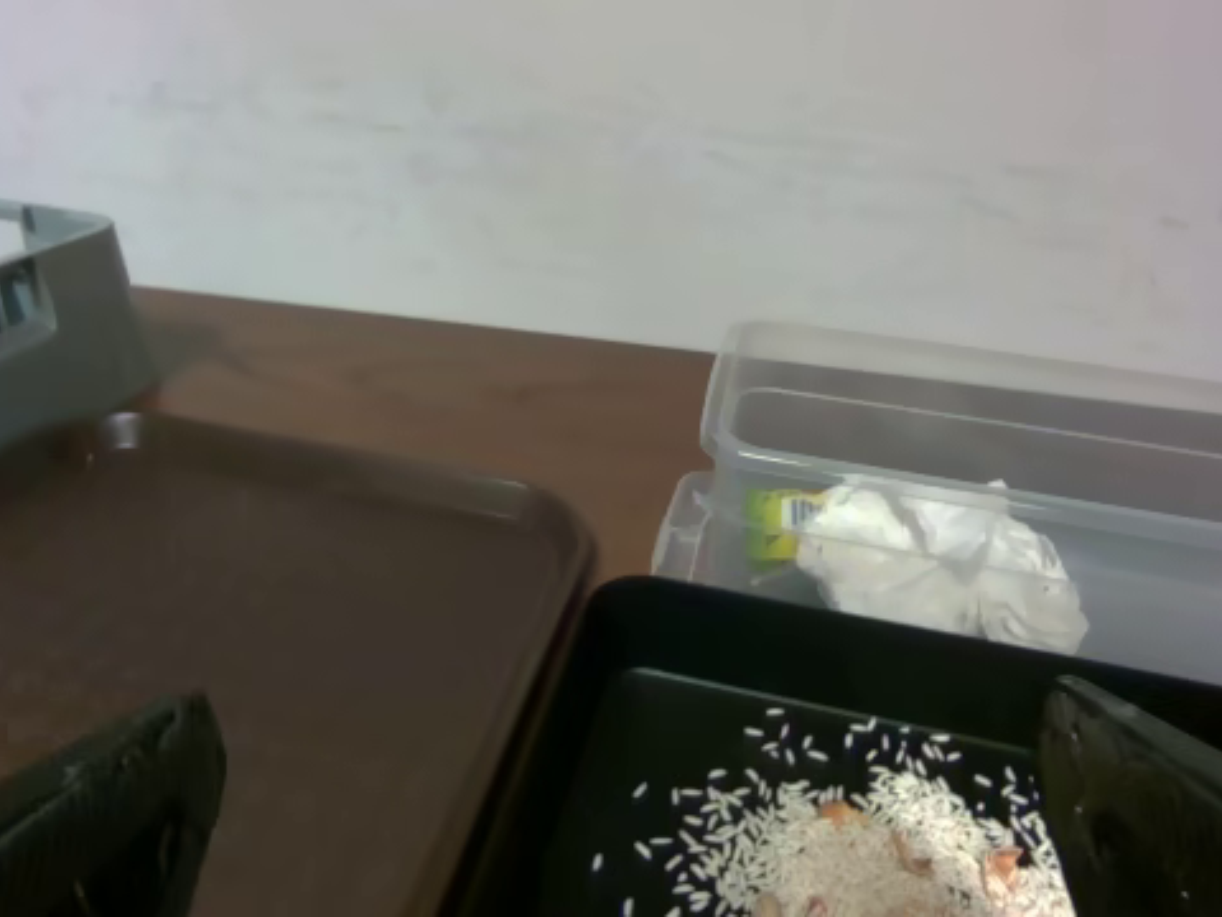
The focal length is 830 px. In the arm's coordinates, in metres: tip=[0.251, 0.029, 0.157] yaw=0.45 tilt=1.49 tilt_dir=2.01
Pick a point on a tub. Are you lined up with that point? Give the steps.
Tub: pixel (1078, 436)
Spot straight below the gripper: below the picture
Gap right in the picture ≈ 0.222 m
Gap up in the picture ≈ 0.275 m
Picture right, in the arm's axes = (cos(yaw), sin(yaw)) = (cos(0.45), sin(0.45)) = (0.900, 0.435)
Picture up, in the arm's axes = (-sin(yaw), cos(yaw)) = (-0.435, 0.900)
Move = gap right · picture right + gap up · picture up = 0.222 · (0.900, 0.435) + 0.275 · (-0.435, 0.900) = (0.080, 0.344) m
Target = tip + move = (0.251, 0.029) + (0.080, 0.344) = (0.331, 0.373) m
Distance to move = √(0.080² + 0.344²) = 0.353 m
Lined up (within 0.02 m)? 0.353 ≥ 0.02, so no
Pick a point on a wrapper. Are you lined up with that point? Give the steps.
Wrapper: pixel (785, 518)
Spot straight below the gripper: below the picture
Gap right in the picture ≈ 0.083 m
Gap up in the picture ≈ 0.245 m
Picture right, in the arm's axes = (cos(yaw), sin(yaw)) = (cos(0.45), sin(0.45)) = (0.900, 0.435)
Picture up, in the arm's axes = (-sin(yaw), cos(yaw)) = (-0.435, 0.900)
Move = gap right · picture right + gap up · picture up = 0.083 · (0.900, 0.435) + 0.245 · (-0.435, 0.900) = (-0.032, 0.257) m
Target = tip + move = (0.251, 0.029) + (-0.032, 0.257) = (0.219, 0.286) m
Distance to move = √((-0.032)² + 0.257²) = 0.259 m
Lined up (within 0.02 m)? 0.259 ≥ 0.02, so no
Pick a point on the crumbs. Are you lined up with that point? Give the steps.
Crumbs: pixel (874, 829)
Spot straight below the gripper: below the picture
Gap right in the picture ≈ 0.095 m
Gap up in the picture ≈ 0.114 m
Picture right, in the arm's axes = (cos(yaw), sin(yaw)) = (cos(0.45), sin(0.45)) = (0.900, 0.435)
Picture up, in the arm's axes = (-sin(yaw), cos(yaw)) = (-0.435, 0.900)
Move = gap right · picture right + gap up · picture up = 0.095 · (0.900, 0.435) + 0.114 · (-0.435, 0.900) = (0.036, 0.144) m
Target = tip + move = (0.251, 0.029) + (0.036, 0.144) = (0.287, 0.173) m
Distance to move = √(0.036² + 0.144²) = 0.148 m
Lined up (within 0.02 m)? 0.148 ≥ 0.02, so no
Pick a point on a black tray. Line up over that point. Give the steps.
Black tray: pixel (670, 635)
Spot straight below the gripper: below the picture
Gap right in the picture ≈ 0.029 m
Gap up in the picture ≈ 0.185 m
Picture right, in the arm's axes = (cos(yaw), sin(yaw)) = (cos(0.45), sin(0.45)) = (0.900, 0.435)
Picture up, in the arm's axes = (-sin(yaw), cos(yaw)) = (-0.435, 0.900)
Move = gap right · picture right + gap up · picture up = 0.029 · (0.900, 0.435) + 0.185 · (-0.435, 0.900) = (-0.054, 0.179) m
Target = tip + move = (0.251, 0.029) + (-0.054, 0.179) = (0.197, 0.208) m
Distance to move = √((-0.054)² + 0.179²) = 0.187 m
Already lined up (within 0.02 m)? 0.187 ≥ 0.02, so no
